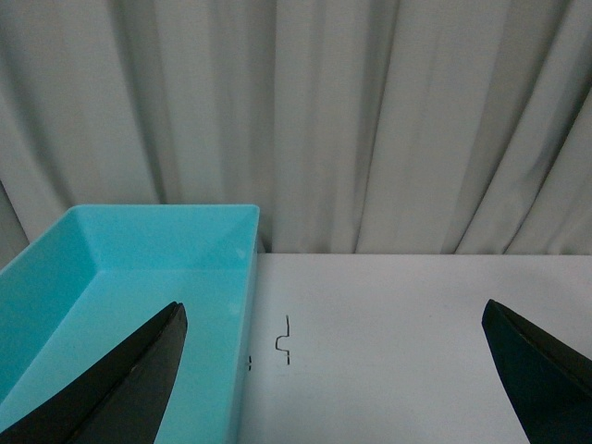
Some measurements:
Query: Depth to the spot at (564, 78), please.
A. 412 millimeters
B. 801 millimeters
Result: A.
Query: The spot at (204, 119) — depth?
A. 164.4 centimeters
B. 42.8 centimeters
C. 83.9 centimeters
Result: B.
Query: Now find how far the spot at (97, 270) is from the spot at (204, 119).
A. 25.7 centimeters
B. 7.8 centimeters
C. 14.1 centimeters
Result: A.
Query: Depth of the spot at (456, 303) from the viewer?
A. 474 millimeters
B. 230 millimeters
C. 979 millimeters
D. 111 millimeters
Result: A.
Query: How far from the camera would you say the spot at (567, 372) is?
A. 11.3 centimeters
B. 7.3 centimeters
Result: B.
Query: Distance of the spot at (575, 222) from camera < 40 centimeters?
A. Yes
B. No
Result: B.
